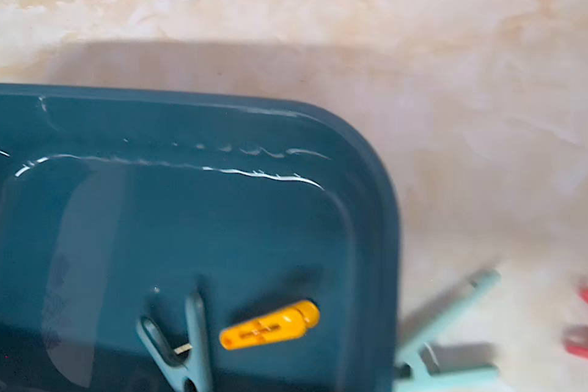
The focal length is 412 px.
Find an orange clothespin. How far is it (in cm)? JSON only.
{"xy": [269, 325], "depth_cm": 19.8}
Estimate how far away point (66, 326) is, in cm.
23.7
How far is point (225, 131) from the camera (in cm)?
19.5
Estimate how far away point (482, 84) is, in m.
0.22
